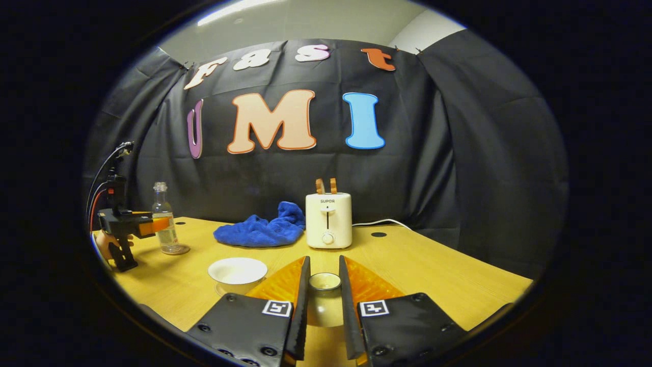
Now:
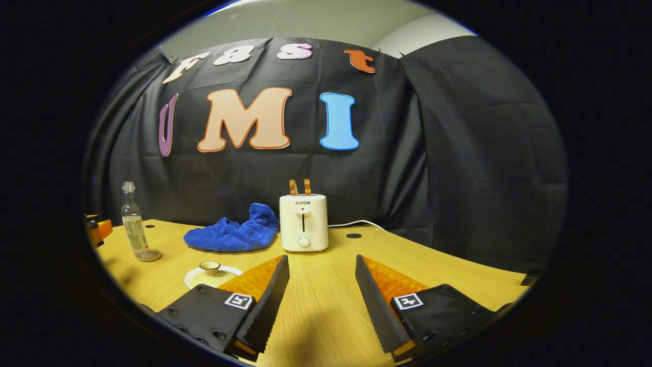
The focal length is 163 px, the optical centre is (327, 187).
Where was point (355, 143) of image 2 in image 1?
[381, 142]
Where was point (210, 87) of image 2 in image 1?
[234, 92]
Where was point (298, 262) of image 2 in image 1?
[321, 259]
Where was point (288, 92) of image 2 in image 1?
[311, 93]
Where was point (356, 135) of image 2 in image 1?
[381, 134]
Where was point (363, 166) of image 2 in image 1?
[390, 165]
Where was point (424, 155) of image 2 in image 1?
[450, 153]
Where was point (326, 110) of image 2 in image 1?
[350, 110]
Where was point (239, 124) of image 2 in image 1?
[266, 127]
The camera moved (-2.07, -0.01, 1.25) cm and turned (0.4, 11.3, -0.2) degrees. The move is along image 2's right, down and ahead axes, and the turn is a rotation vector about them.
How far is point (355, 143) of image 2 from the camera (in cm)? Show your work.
Match in image 1: (381, 142)
Lens distortion: too large to triangulate
Depth by eye ≈ 66.6 cm
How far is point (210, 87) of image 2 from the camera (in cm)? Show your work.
Match in image 1: (234, 92)
Lens distortion: too large to triangulate
Depth by eye ≈ 47.9 cm
